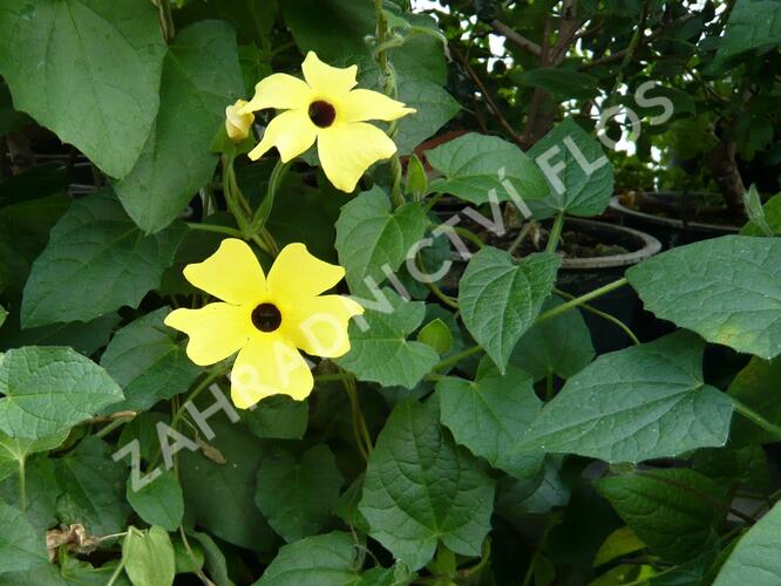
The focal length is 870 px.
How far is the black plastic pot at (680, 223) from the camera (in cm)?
45.4
